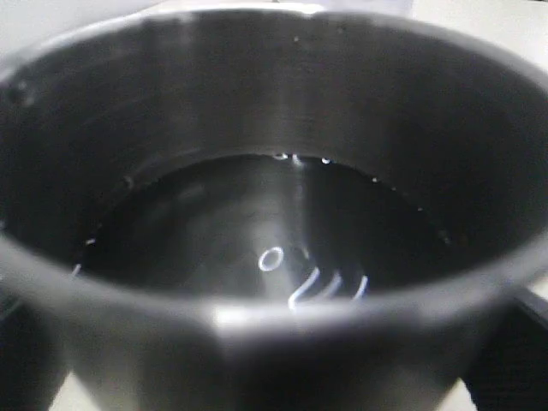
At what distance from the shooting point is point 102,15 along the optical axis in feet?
1.910

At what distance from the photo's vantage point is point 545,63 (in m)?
0.470
